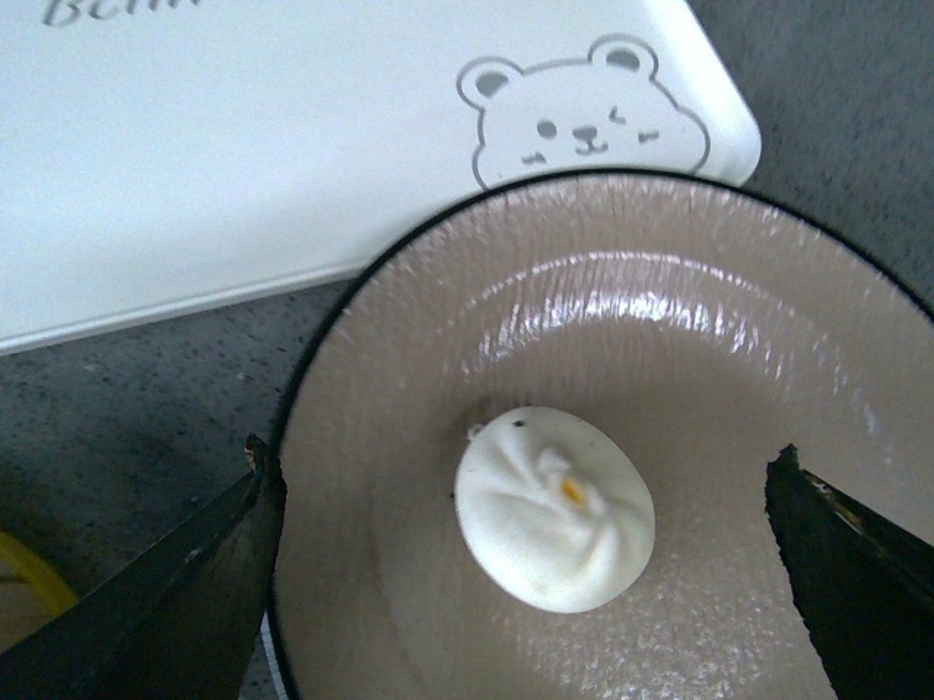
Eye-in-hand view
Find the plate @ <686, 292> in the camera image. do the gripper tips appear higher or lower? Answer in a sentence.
The gripper tips are lower in the camera image.
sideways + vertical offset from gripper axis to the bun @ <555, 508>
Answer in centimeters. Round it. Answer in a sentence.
To line the gripper up with the bun @ <555, 508> in its own frame, it should move 2 cm right and 4 cm down.
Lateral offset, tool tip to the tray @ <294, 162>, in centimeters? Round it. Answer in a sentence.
Centering the tool tip on the tray @ <294, 162> calls for a sideways translation of 8 cm left.
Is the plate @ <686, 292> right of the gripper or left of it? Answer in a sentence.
From the hand's current position, the plate @ <686, 292> is to the right.
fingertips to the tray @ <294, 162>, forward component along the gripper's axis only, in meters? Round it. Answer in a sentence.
The approach depth from the fingertips to the tray @ <294, 162> is about 0.18 m.
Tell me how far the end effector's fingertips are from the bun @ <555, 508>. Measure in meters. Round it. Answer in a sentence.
The gap between the jaw tips and the bun @ <555, 508> is about 0.06 m.
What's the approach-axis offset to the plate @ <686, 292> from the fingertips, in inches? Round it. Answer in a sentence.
Ignoring sideways offset, the plate @ <686, 292> is ahead of the fingertips along the gripper's pointing direction by 4 in.
